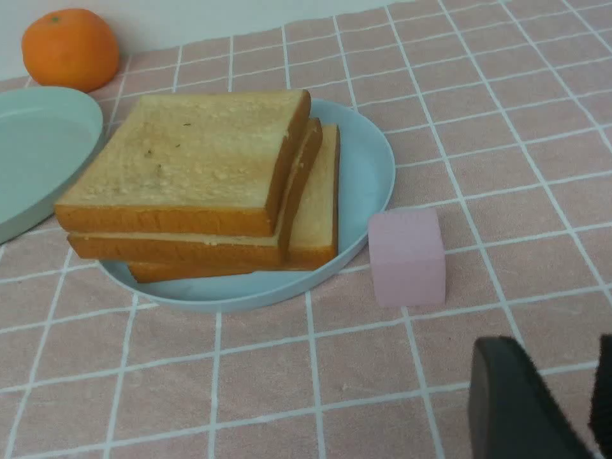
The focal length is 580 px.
> Estimate depth: the point at (272, 278). Measure in cm. Roughly is fine. Answer in a sentence.
Looking through the camera, the point at (272, 278) is about 32 centimetres away.
> I'd like to know how much farther the point at (472, 33) is than the point at (223, 289) from where the camera is. Measure in cm. Roughly is fine. Answer in a sentence.
Taking the point at (223, 289) as the reference, the point at (472, 33) is farther away by 16 centimetres.
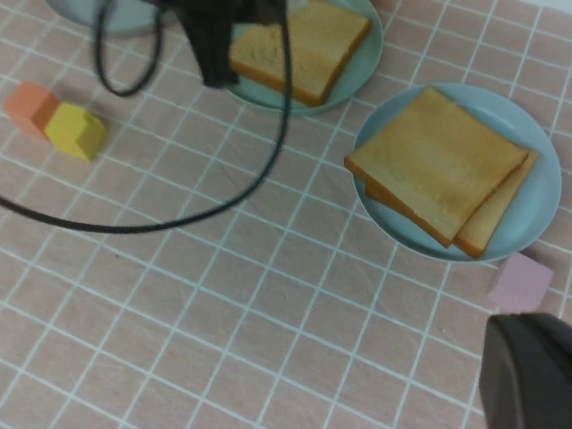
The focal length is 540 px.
> Estimate depth: the point at (193, 133). Measure in cm. Roughly is fine. Answer in a sentence.
Looking through the camera, the point at (193, 133) is about 54 centimetres away.
> I'd like to know how much farther the point at (128, 126) is than the point at (182, 349) from where the camera is. Measure in cm. Roughly is fine. Answer in a sentence.
Taking the point at (182, 349) as the reference, the point at (128, 126) is farther away by 10 centimetres.
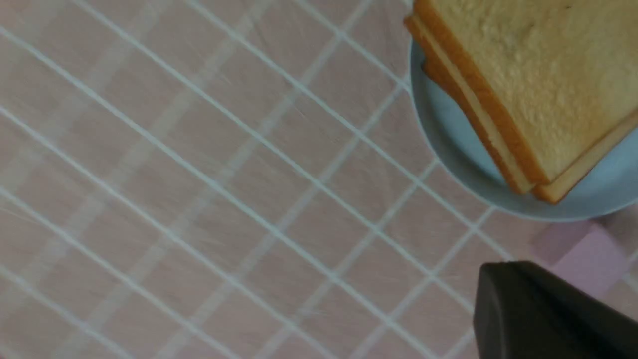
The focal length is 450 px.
> Estimate depth: the point at (261, 37). Measure in cm. Roughly is fine. Answer in a sentence.
Looking through the camera, the point at (261, 37) is about 28 centimetres away.
